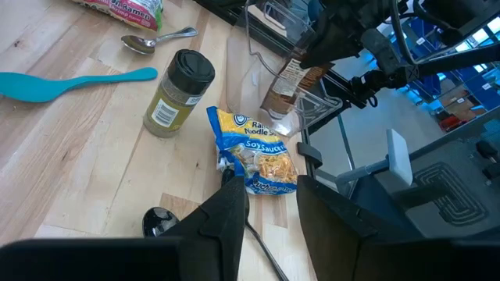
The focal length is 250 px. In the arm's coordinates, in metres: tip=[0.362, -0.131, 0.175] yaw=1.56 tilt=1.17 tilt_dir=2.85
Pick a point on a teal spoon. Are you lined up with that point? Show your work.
Teal spoon: at (26, 88)
Spot straight below the gripper: below the image
Offset right in the image ≈ -0.164 m
Offset up in the image ≈ 0.142 m
Image right, in the arm's axes = (cos(yaw), sin(yaw)) = (cos(1.56), sin(1.56)) = (0.011, 1.000)
Image up, in the arm's axes = (-sin(yaw), cos(yaw)) = (-1.000, 0.011)
Move = offset right × image right + offset up × image up = -0.164 × (0.011, 1.000) + 0.142 × (-1.000, 0.011) = (-0.144, -0.162) m
New position = tip + move = (0.362, -0.131) + (-0.144, -0.162) = (0.218, -0.293) m
Distance to move = √((-0.144)² + (-0.162)²) = 0.217 m
Lined up (within 0.02 m)? 0.217 ≥ 0.02, so no
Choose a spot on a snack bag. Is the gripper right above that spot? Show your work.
Snack bag: at (251, 147)
Spot straight below the gripper: below the image
Offset right in the image ≈ 0.076 m
Offset up in the image ≈ 0.162 m
Image right, in the arm's axes = (cos(yaw), sin(yaw)) = (cos(1.56), sin(1.56)) = (0.011, 1.000)
Image up, in the arm's axes = (-sin(yaw), cos(yaw)) = (-1.000, 0.011)
Move = offset right × image right + offset up × image up = 0.076 × (0.011, 1.000) + 0.162 × (-1.000, 0.011) = (-0.161, 0.078) m
New position = tip + move = (0.362, -0.131) + (-0.161, 0.078) = (0.201, -0.053) m
Distance to move = √((-0.161)² + 0.078²) = 0.179 m
Lined up (within 0.02 m)? 0.179 ≥ 0.02, so no
